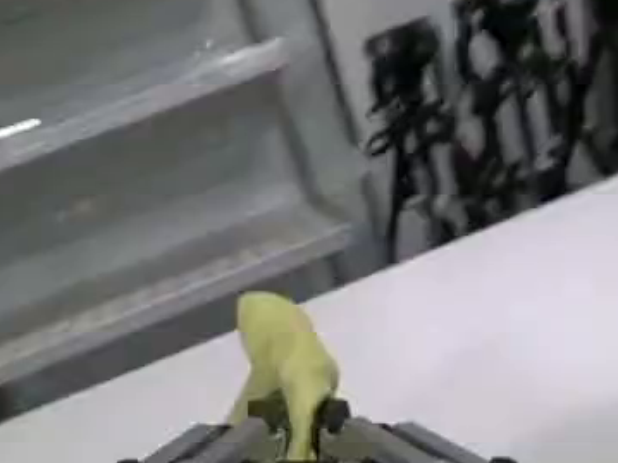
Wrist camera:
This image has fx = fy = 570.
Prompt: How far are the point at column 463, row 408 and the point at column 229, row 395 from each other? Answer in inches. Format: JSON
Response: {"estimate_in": 8.5}

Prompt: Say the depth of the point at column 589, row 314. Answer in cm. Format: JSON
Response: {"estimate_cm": 45.5}

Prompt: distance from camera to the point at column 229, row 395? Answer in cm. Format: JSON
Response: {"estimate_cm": 50.8}

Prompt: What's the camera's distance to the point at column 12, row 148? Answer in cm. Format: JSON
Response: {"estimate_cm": 94.8}

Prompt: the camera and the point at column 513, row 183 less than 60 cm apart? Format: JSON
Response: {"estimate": false}

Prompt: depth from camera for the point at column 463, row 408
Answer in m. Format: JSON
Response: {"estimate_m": 0.389}

